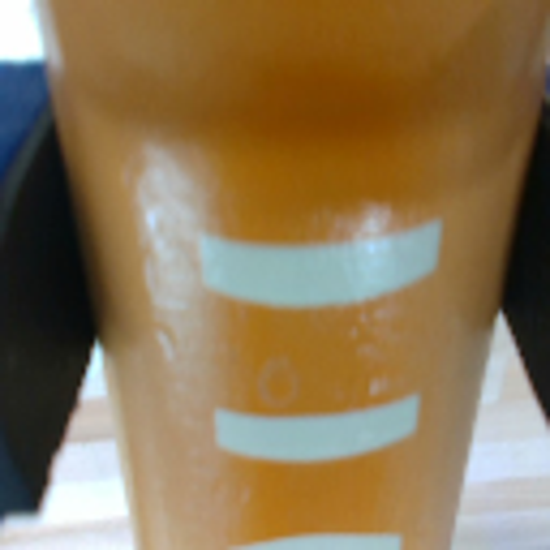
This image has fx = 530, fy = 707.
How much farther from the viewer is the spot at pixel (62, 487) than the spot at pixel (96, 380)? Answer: 2.2 in
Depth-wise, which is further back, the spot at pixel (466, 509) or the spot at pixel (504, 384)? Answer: the spot at pixel (466, 509)
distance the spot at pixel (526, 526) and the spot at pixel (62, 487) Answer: 15.2 in
